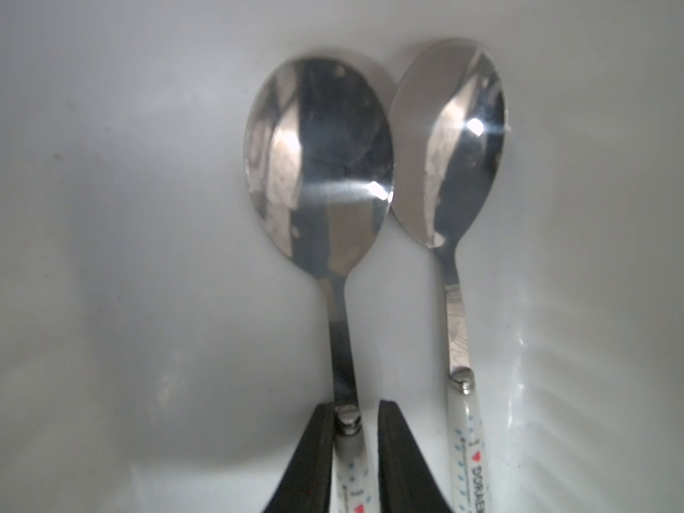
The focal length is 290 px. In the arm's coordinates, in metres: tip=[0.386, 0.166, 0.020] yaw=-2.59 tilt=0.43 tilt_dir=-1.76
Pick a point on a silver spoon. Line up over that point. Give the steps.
Silver spoon: pixel (448, 105)
Going straight down, the gripper lands at: (357, 418)
Offset right in the picture ≈ 0.018 m
Offset up in the picture ≈ 0.087 m
Picture right, in the arm's axes = (cos(yaw), sin(yaw)) = (cos(-2.59), sin(-2.59)) = (-0.852, -0.524)
Picture up, in the arm's axes = (-sin(yaw), cos(yaw)) = (0.524, -0.852)
Move = offset right × picture right + offset up × picture up = 0.018 × (-0.852, -0.524) + 0.087 × (0.524, -0.852) = (0.030, -0.084) m
New position = tip + move = (0.386, 0.166) + (0.030, -0.084) = (0.416, 0.082) m
Distance to move = √(0.030² + (-0.084)²) = 0.089 m
Lined up before the move (within 0.02 m)? 0.089 ≥ 0.02, so no
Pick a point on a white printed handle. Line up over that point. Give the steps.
White printed handle: pixel (469, 462)
Going straight down, the gripper lands at: (357, 418)
Offset right in the picture ≈ 0.042 m
Offset up in the picture ≈ -0.025 m
Picture right, in the arm's axes = (cos(yaw), sin(yaw)) = (cos(-2.59), sin(-2.59)) = (-0.852, -0.524)
Picture up, in the arm's axes = (-sin(yaw), cos(yaw)) = (0.524, -0.852)
Move = offset right × picture right + offset up × picture up = 0.042 × (-0.852, -0.524) + (-0.025) × (0.524, -0.852) = (-0.049, -0.001) m
New position = tip + move = (0.386, 0.166) + (-0.049, -0.001) = (0.337, 0.165) m
Distance to move = √((-0.049)² + (-0.001)²) = 0.049 m
Lined up before the move (within 0.02 m)? 0.049 ≥ 0.02, so no
